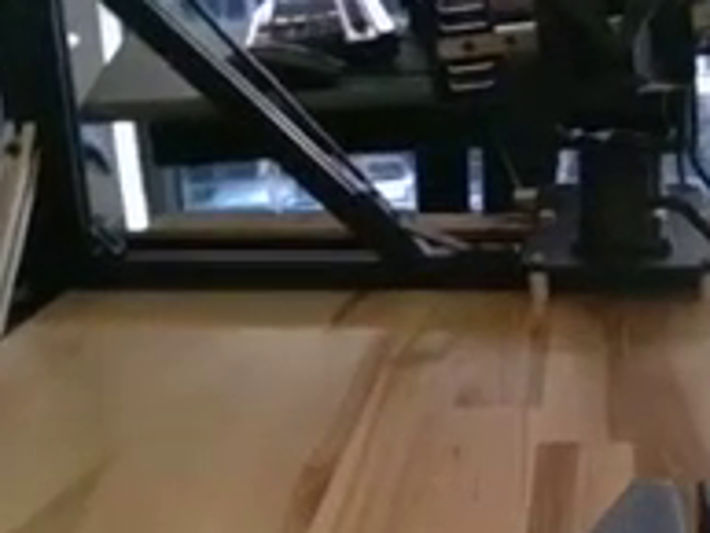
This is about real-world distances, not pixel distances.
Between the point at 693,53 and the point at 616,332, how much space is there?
0.174 m

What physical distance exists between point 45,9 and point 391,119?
41.9 cm

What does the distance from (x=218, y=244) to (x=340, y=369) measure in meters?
0.225

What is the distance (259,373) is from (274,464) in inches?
4.27

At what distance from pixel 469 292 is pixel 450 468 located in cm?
23.6

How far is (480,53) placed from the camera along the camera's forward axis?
0.594m

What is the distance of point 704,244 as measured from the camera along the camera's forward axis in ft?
2.413

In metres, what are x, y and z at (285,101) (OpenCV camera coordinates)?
(-0.042, -0.110, 0.825)

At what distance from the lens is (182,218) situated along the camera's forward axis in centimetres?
89.9

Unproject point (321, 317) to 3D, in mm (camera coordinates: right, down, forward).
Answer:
(-16, 31, 723)

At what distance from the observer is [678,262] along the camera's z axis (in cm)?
71.3

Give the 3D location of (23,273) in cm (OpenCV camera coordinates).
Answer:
(-20.0, 0.6, 79.5)

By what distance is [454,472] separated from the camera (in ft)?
1.712

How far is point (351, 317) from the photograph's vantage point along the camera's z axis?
71.9cm

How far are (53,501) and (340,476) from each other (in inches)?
4.66

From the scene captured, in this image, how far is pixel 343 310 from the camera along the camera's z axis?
2.411ft

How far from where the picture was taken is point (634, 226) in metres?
0.731

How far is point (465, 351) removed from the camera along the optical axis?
2.167 ft
